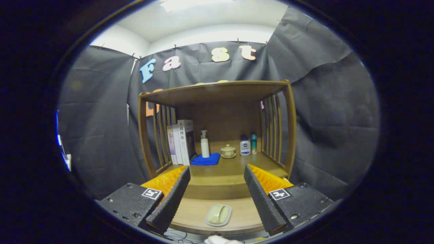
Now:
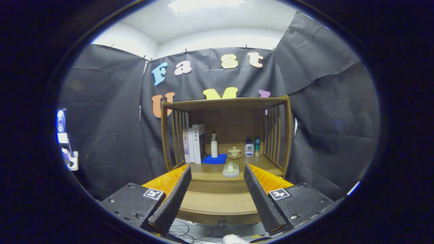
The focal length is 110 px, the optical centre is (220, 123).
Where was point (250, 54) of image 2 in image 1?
[242, 47]
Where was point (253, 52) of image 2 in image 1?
[245, 45]
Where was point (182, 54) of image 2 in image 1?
[172, 50]
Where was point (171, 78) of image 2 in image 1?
[159, 74]
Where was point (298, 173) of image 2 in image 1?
[300, 171]
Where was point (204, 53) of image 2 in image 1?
[193, 47]
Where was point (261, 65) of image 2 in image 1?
[254, 57]
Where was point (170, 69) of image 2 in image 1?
[159, 65]
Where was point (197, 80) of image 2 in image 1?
[186, 75]
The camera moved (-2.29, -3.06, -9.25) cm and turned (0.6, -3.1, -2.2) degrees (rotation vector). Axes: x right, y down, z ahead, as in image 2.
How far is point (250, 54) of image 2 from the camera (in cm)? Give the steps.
Same point in image 1: (242, 47)
Lens distortion: too large to triangulate
Depth ≈ 107.9 cm
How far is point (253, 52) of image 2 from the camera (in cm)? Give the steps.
Same point in image 1: (245, 45)
Lens distortion: too large to triangulate
Depth ≈ 108.1 cm
